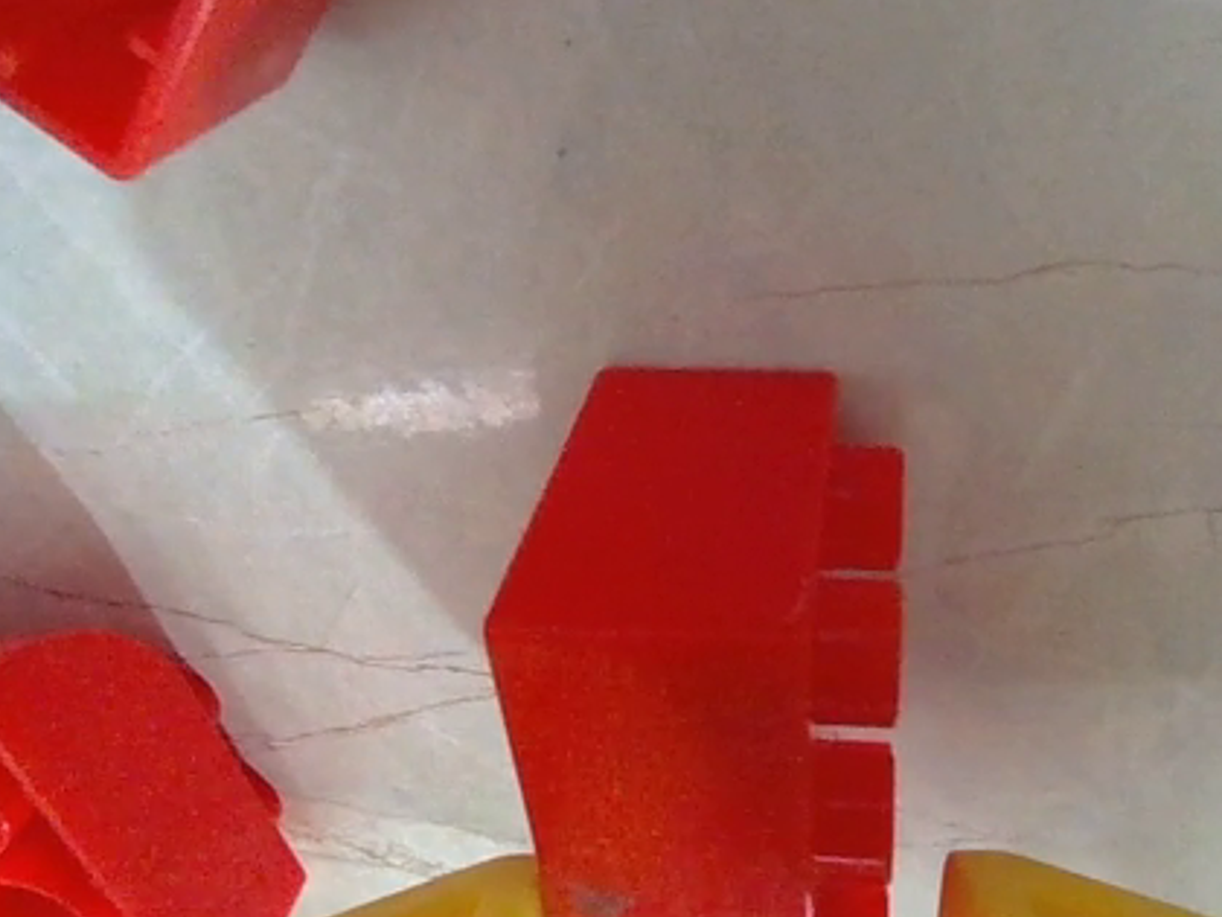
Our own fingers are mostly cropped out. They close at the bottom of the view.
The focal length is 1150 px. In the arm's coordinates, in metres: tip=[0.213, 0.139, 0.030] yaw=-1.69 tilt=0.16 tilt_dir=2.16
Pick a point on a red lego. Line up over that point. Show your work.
Red lego: pixel (691, 615)
Where the gripper would land: (749, 912)
Gap right in the image ≈ -0.002 m
Gap up in the image ≈ 0.037 m
Image right, in the arm's axes = (cos(yaw), sin(yaw)) = (cos(-1.69), sin(-1.69)) = (-0.119, -0.993)
Image up, in the arm's axes = (-sin(yaw), cos(yaw)) = (0.993, -0.119)
Move = gap right × image right + gap up × image up = -0.002 × (-0.119, -0.993) + 0.037 × (0.993, -0.119) = (0.037, -0.002) m
New position = tip + move = (0.213, 0.139) + (0.037, -0.002) = (0.250, 0.137) m
Length of the move = √(0.037² + (-0.002)²) = 0.037 m
Lined up before the move (within 0.02 m)? 0.037 ≥ 0.02, so no
